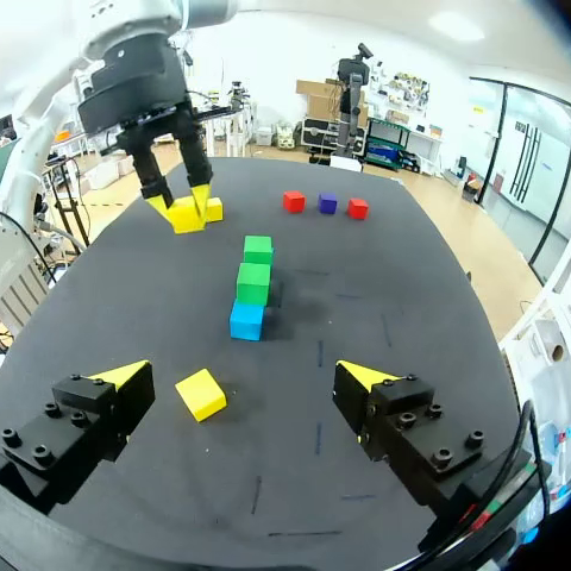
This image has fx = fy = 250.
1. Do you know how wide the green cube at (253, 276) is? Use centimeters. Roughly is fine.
3 cm
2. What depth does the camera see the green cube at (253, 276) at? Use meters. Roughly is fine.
0.24 m
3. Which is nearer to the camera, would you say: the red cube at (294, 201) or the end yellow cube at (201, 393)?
the end yellow cube
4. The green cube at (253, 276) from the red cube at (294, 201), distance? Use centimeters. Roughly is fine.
25 cm
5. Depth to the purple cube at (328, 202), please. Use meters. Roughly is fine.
0.44 m
